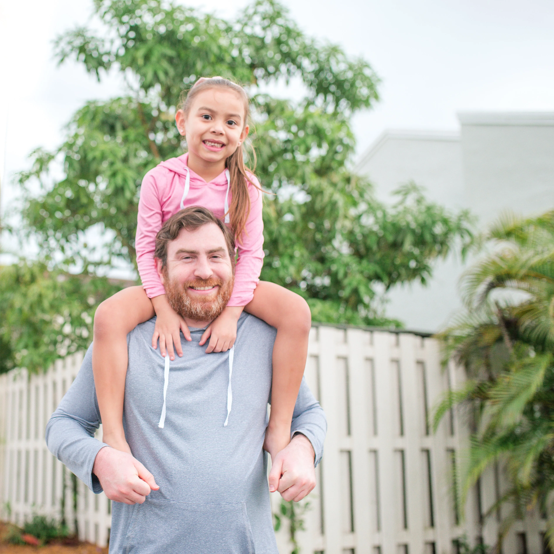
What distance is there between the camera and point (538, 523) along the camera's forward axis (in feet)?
15.2

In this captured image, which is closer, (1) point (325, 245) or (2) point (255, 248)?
(2) point (255, 248)

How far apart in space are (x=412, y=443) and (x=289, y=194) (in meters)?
2.39

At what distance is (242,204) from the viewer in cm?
169

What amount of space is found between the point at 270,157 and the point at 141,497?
4.17 m

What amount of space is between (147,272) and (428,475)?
3.59 metres

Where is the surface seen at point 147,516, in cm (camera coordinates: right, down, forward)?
(-31, 58, 137)

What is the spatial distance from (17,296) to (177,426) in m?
4.06

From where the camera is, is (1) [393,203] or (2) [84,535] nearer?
(2) [84,535]

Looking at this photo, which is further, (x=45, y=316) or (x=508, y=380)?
(x=45, y=316)

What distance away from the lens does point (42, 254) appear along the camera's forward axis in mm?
5355

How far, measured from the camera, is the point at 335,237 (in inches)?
223

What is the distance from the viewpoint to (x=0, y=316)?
5816mm

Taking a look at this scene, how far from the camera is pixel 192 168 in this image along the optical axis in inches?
69.1

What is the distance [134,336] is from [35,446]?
16.7ft

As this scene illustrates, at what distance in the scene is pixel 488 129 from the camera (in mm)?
7859

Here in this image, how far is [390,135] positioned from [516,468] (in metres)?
6.52

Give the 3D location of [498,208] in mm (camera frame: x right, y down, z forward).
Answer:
(2935, -910, 7551)

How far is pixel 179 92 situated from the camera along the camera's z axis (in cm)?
523

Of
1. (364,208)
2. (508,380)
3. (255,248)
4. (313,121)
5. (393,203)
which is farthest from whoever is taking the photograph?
(393,203)

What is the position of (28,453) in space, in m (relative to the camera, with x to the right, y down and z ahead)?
(-2.63, 1.87, 6.04)

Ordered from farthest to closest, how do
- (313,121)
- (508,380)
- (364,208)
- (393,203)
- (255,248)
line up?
(393,203) > (364,208) > (313,121) > (508,380) > (255,248)

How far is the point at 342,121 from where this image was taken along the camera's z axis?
524 cm
